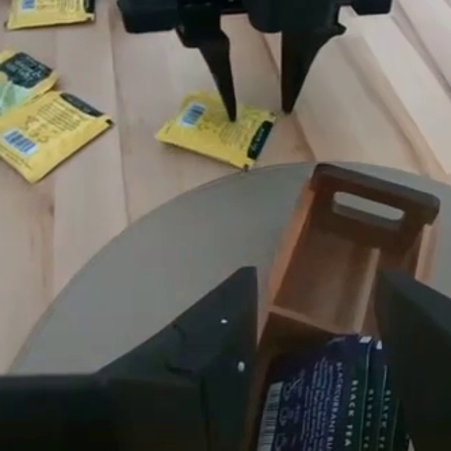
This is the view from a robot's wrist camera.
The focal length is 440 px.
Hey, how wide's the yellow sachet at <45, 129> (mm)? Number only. 72
